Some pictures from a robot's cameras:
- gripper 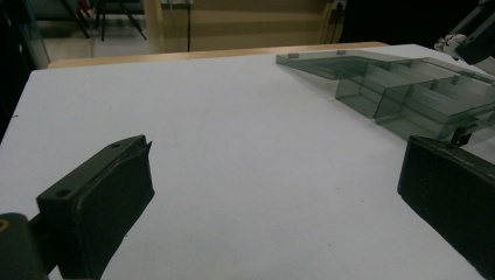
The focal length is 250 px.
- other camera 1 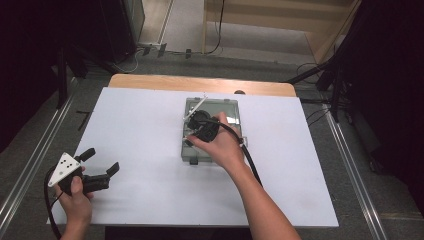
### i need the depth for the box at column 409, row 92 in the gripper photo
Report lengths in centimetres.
28.6cm

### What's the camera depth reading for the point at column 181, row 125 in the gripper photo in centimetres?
25.3cm

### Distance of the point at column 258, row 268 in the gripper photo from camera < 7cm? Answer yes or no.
No

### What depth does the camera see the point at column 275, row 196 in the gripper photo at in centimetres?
18.6cm

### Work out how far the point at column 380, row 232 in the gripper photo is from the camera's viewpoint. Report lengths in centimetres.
16.7cm

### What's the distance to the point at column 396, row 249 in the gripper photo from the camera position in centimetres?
15.8cm

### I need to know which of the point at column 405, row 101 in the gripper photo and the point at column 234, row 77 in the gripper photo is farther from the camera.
The point at column 234, row 77 in the gripper photo

